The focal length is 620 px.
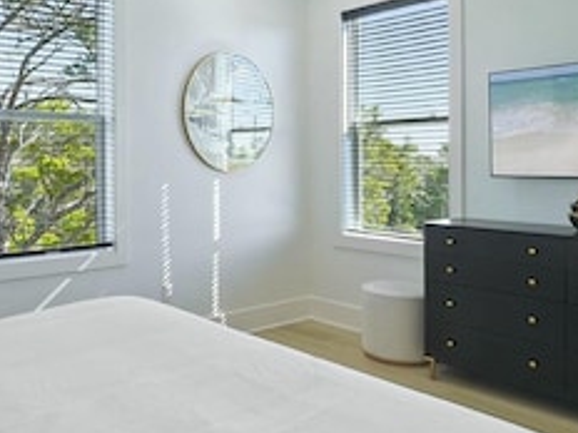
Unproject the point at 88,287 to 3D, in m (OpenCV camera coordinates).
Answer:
(-1.19, 0.41, 3.51)

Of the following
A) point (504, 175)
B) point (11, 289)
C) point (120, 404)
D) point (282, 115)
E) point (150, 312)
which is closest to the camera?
point (120, 404)

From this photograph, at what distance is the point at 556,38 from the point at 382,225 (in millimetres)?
1602

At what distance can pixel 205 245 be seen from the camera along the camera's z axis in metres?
4.17

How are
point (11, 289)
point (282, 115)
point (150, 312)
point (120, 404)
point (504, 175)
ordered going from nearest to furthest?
point (120, 404) → point (150, 312) → point (11, 289) → point (504, 175) → point (282, 115)

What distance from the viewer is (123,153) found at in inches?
142

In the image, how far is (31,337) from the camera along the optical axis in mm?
1941

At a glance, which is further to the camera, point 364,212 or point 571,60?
point 364,212

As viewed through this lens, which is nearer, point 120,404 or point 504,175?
point 120,404

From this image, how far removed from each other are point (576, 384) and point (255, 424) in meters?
2.33

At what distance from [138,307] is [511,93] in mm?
2525

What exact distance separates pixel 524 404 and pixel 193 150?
2273mm

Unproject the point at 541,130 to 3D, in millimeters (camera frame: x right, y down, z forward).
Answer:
(1287, -486, 3707)

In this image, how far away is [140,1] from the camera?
363cm

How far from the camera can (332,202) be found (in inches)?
188

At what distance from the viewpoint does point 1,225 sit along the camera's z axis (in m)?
3.13

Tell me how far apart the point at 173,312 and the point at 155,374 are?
570mm

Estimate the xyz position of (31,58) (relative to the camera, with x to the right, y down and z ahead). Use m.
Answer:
(-1.43, -0.87, 3.16)

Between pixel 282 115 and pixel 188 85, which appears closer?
pixel 188 85

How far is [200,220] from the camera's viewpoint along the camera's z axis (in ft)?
13.5

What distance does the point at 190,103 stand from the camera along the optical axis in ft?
13.0

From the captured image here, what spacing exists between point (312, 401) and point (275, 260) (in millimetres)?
3124

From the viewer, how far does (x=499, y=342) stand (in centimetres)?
357
